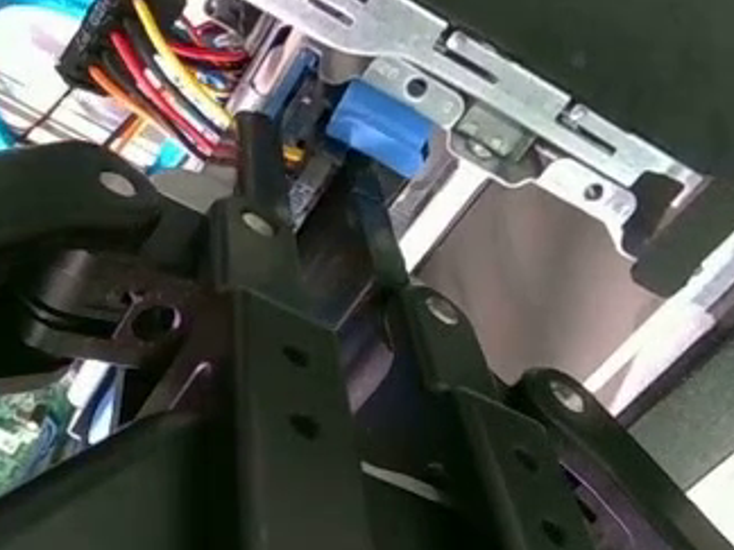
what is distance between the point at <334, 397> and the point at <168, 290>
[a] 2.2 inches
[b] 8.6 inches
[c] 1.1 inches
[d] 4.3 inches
c
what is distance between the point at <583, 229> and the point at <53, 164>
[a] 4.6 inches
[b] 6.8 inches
b
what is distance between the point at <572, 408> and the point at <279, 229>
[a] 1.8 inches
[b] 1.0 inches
a
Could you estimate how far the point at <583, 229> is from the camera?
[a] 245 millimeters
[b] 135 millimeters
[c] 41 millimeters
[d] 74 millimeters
a
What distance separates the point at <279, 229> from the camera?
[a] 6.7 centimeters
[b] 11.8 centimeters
b
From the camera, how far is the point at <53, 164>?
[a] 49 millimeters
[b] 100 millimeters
b
